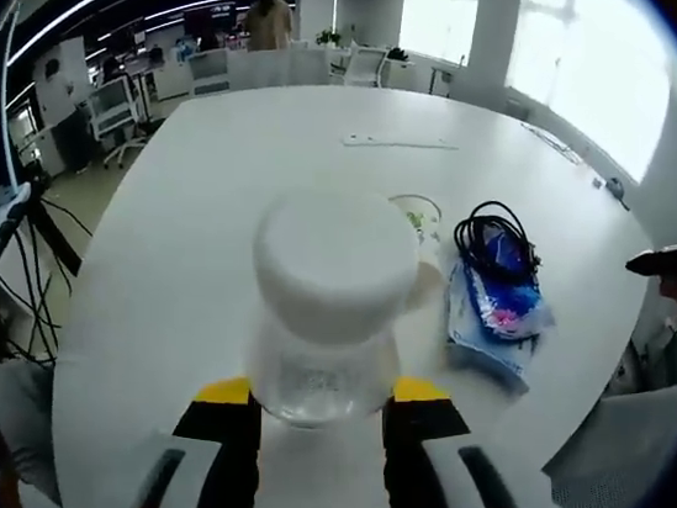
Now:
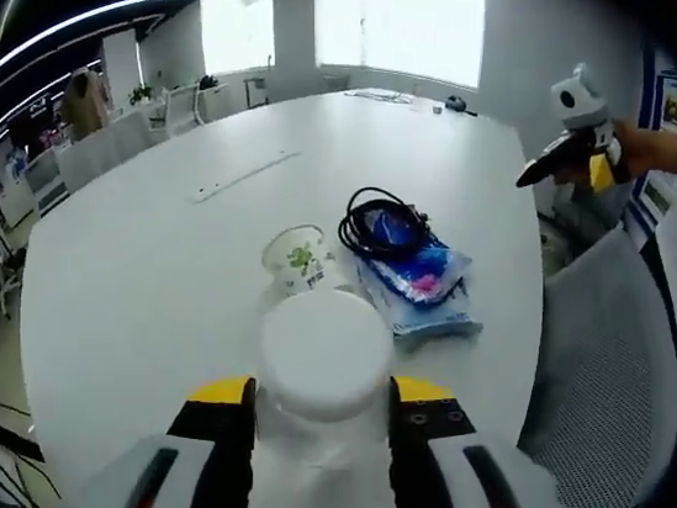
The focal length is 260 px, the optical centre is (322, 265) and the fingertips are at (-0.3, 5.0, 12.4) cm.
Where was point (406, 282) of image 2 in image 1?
[488, 306]
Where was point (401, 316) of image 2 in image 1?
[466, 330]
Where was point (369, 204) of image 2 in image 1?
[494, 218]
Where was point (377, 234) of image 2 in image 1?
[489, 249]
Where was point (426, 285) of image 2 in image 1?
[503, 317]
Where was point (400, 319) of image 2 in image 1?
[463, 332]
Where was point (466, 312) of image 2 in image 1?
[523, 368]
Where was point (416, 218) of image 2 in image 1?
[529, 257]
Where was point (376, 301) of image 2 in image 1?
[453, 305]
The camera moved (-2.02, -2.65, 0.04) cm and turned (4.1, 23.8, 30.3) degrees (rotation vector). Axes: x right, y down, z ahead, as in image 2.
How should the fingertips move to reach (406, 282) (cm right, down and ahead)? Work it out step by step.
Same point in image 1: (488, 306)
Lens distortion: too large to triangulate
Depth ≈ 27.6 cm
Right of the camera ≈ 9.2 cm
Down from the camera ≈ 2.0 cm
Offset = (right, down, depth) - fingertips = (9.2, 2.0, 27.6) - (-0.3, 5.0, 12.4) = (9.5, -3.0, 15.2) cm
Is that point where the fingertips would close? no
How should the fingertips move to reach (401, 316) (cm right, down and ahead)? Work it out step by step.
Same point in image 1: (466, 330)
Lens distortion: too large to triangulate
Depth ≈ 24.8 cm
Right of the camera ≈ 7.9 cm
Down from the camera ≈ 5.1 cm
Offset = (right, down, depth) - fingertips = (7.9, 5.1, 24.8) - (-0.3, 5.0, 12.4) = (8.2, 0.1, 12.4) cm
Is that point where the fingertips would close? no
